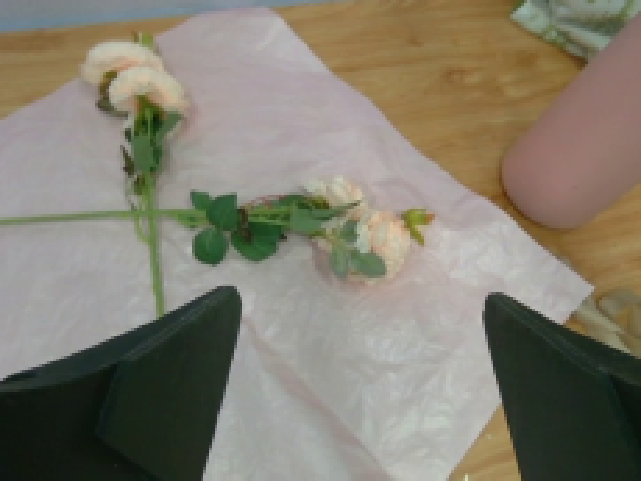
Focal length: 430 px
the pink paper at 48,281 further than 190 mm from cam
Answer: Yep
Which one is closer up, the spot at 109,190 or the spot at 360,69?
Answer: The spot at 109,190
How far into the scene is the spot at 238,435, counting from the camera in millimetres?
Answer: Around 368 mm
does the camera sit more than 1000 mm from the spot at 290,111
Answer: Nope
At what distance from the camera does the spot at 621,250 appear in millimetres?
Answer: Around 464 mm
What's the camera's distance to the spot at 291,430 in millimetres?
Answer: Around 371 mm
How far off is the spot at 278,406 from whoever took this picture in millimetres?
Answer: Around 378 mm
